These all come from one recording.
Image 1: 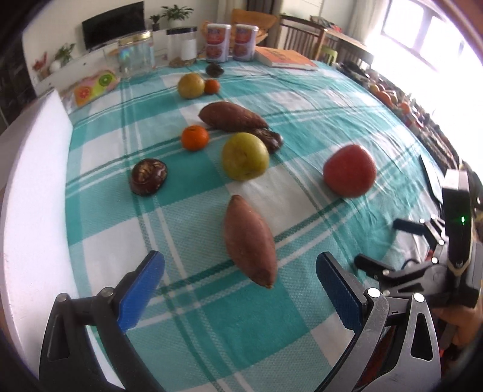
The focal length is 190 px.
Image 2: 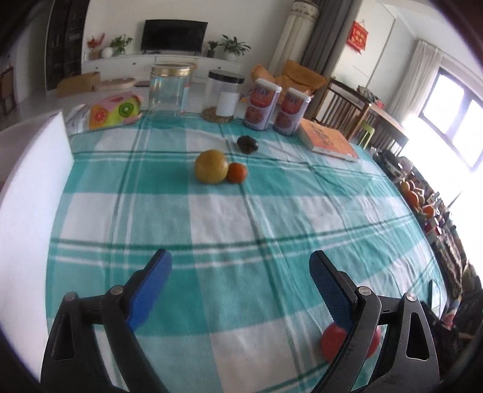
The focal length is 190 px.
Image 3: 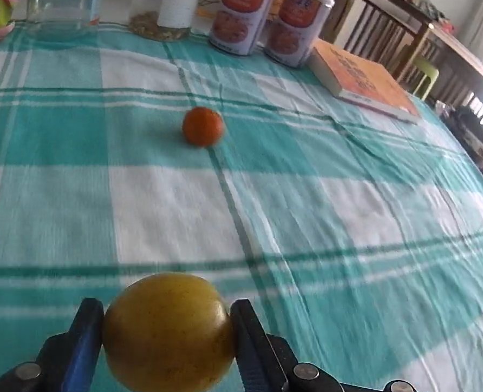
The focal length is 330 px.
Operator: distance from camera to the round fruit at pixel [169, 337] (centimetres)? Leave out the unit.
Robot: 9.1
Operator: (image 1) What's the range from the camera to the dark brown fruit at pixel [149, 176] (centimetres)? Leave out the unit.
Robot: 17.4
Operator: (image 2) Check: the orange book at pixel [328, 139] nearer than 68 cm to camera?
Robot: Yes
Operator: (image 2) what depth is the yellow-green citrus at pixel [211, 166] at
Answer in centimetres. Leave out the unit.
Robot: 24.2
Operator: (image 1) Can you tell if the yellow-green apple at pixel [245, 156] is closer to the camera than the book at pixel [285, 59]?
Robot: Yes
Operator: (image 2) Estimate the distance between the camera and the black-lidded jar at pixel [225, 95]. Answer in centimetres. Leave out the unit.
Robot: 35.7
